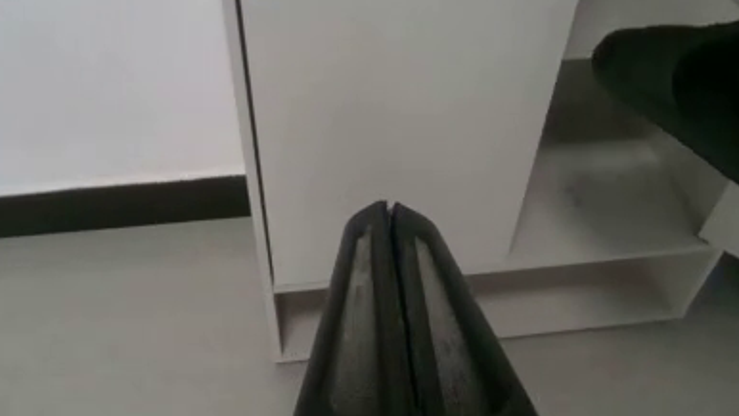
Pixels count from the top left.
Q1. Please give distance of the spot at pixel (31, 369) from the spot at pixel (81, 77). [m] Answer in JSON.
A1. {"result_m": 0.279}

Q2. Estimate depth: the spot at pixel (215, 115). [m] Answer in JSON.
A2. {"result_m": 0.625}

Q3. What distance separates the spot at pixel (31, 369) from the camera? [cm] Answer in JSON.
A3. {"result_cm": 56.9}

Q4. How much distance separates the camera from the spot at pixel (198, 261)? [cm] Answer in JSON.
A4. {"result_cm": 65.6}

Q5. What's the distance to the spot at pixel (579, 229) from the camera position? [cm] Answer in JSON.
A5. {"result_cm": 57.9}

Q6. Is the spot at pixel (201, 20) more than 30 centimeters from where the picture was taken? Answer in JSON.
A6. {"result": true}

